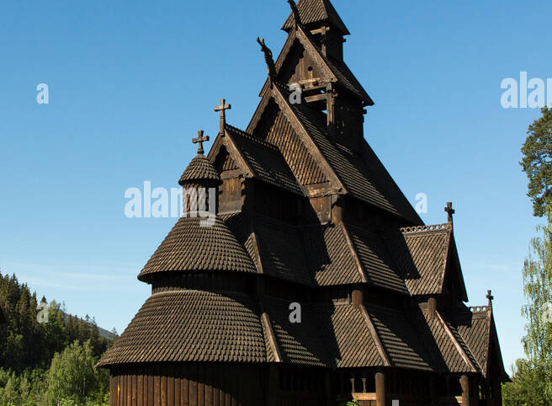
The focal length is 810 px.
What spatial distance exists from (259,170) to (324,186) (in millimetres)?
3921

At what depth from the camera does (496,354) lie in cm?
3878

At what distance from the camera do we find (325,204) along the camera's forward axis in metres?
37.1

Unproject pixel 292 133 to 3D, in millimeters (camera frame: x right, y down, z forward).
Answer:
(731, -3284, 39171)

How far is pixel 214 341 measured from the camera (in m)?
27.6

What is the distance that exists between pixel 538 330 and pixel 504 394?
234 inches

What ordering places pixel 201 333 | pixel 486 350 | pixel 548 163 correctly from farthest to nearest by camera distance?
pixel 548 163
pixel 486 350
pixel 201 333

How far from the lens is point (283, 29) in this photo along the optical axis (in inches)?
1780

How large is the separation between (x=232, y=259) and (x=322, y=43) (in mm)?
18773

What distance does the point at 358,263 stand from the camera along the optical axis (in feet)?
112

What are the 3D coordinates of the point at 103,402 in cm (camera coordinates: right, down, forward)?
(-1056, 1227, 4868)

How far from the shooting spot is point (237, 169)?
112 feet

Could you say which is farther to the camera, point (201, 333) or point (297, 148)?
point (297, 148)

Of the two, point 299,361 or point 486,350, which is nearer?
point 299,361

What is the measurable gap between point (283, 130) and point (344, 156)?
386 centimetres

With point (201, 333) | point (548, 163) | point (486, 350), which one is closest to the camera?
point (201, 333)

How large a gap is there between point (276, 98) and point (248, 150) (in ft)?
16.9

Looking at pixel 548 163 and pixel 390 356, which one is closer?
pixel 390 356

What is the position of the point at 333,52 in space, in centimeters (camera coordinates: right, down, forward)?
(307, -822, 4579)

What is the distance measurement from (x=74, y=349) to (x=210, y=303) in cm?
3712

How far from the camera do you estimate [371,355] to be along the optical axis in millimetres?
31726

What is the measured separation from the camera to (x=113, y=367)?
28.5m

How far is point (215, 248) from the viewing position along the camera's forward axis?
30.3m
